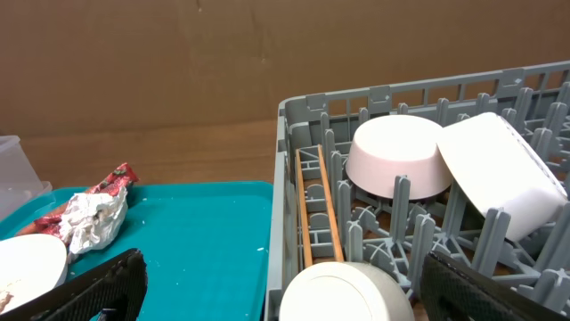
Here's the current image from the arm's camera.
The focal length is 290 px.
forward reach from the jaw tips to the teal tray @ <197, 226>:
22.8 centimetres
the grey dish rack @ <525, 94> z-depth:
38.0 centimetres
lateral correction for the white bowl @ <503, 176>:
right
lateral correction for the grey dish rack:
32.1 centimetres right
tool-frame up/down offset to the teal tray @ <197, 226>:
15.9 centimetres down
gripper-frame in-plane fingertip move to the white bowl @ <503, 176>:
16.7 centimetres right, 3.1 centimetres down
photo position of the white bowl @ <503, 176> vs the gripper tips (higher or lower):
higher
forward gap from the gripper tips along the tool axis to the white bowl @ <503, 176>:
12.1 centimetres
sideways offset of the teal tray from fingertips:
11.0 centimetres left
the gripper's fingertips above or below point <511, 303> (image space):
above
